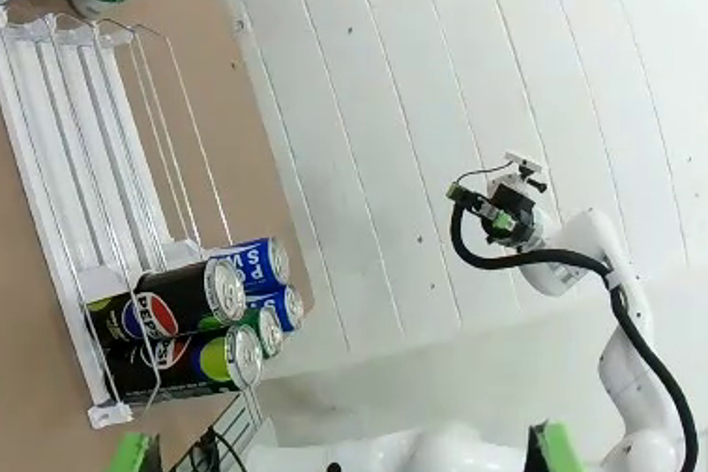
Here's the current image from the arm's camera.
<question>Compute the depth of the black aluminium cola can near column 210, row 362 in camera coordinates. Roughly is fine. Tell me briefly.</question>
<answer>Somewhere near 22 in.</answer>
<question>Looking at this picture, how long is the black aluminium cola can near column 210, row 362? Roughly is fine. Tell me briefly.</question>
<answer>Roughly 6 in.</answer>
<question>What is the depth value of the rack near column 55, row 64? Roughly is fine. Tell me briefly.</question>
<answer>25 in from the camera.</answer>
<question>Straight-line distance, the black aluminium cola can near column 210, row 362 to the rack near column 55, row 64? Roughly is fine. Tell me briefly.</question>
<answer>13 in or so.</answer>
